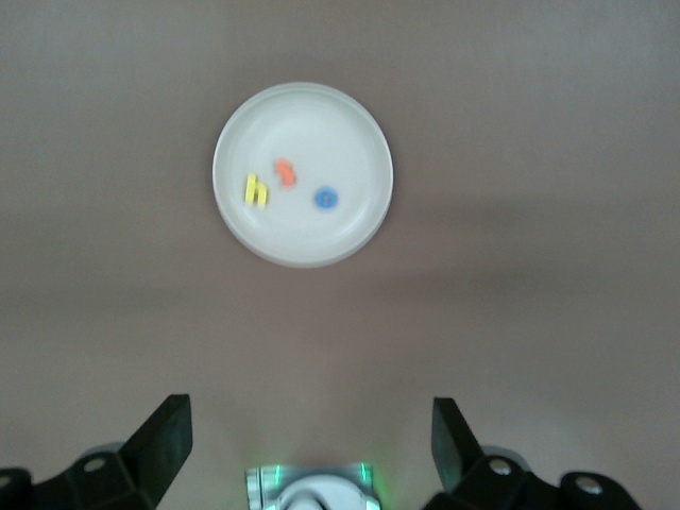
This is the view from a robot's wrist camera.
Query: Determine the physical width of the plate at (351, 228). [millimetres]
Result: approx. 197 mm
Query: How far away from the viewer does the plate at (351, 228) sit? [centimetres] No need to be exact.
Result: approx. 49 cm
